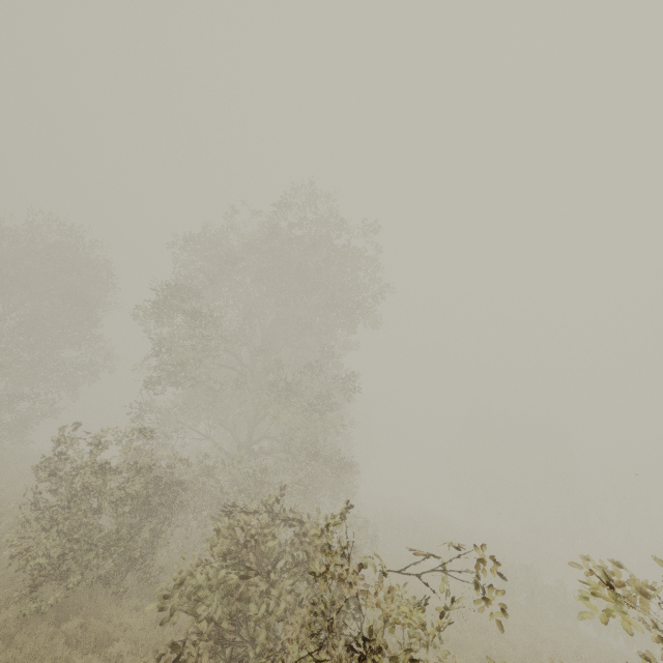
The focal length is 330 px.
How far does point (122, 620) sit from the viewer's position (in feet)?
24.0

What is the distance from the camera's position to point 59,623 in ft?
24.6

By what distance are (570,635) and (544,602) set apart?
575 cm

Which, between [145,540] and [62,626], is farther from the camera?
[145,540]

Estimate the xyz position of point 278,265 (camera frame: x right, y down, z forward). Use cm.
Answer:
(-299, -369, 1858)

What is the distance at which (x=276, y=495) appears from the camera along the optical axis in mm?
6508

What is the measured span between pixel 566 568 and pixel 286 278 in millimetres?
31058

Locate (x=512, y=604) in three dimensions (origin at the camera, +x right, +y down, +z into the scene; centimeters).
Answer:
(814, 1229, 1493)

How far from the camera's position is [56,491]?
8.52 meters

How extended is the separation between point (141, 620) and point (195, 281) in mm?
16600

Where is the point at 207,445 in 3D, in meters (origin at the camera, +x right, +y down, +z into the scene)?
(-10.18, 9.41, 27.25)

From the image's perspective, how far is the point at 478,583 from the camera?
2.35 metres

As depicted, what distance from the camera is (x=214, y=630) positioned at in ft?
16.7

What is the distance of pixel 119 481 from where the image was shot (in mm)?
7887

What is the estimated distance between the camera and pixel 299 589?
415 inches

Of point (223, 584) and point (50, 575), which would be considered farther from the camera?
point (50, 575)

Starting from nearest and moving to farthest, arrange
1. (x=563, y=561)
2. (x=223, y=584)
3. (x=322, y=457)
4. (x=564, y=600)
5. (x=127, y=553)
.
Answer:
1. (x=223, y=584)
2. (x=127, y=553)
3. (x=322, y=457)
4. (x=564, y=600)
5. (x=563, y=561)

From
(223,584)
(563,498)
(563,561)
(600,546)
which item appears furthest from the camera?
(563,498)

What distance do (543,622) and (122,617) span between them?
1589 centimetres

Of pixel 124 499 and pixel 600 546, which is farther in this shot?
pixel 600 546
